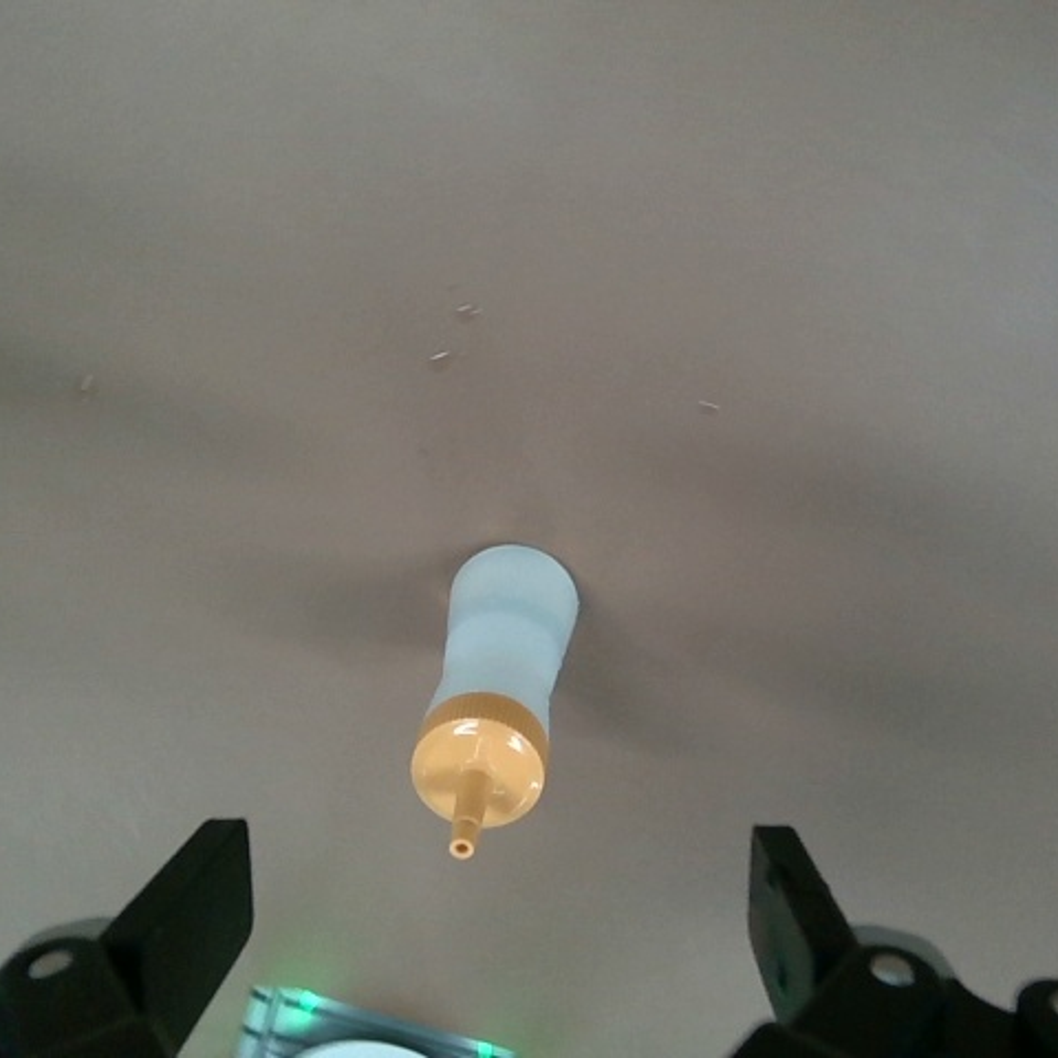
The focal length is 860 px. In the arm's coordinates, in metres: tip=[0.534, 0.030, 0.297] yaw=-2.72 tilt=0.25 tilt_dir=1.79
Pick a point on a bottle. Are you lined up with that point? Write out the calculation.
Bottle: at (497, 684)
Spot straight below the gripper: (565, 444)
Error right in the picture ≈ -0.024 m
Error up in the picture ≈ -0.067 m
Picture right, in the arm's axes = (cos(yaw), sin(yaw)) = (cos(-2.72), sin(-2.72)) = (-0.912, -0.409)
Picture up, in the arm's axes = (-sin(yaw), cos(yaw)) = (0.409, -0.912)
Move = error right × picture right + error up × picture up = -0.024 × (-0.912, -0.409) + (-0.067) × (0.409, -0.912) = (-0.006, 0.071) m
Target = tip + move = (0.534, 0.030) + (-0.006, 0.071) = (0.528, 0.101) m
Length of the move = √((-0.006)² + 0.071²) = 0.071 m
Lined up (within 0.02 m)? 0.071 ≥ 0.02, so no
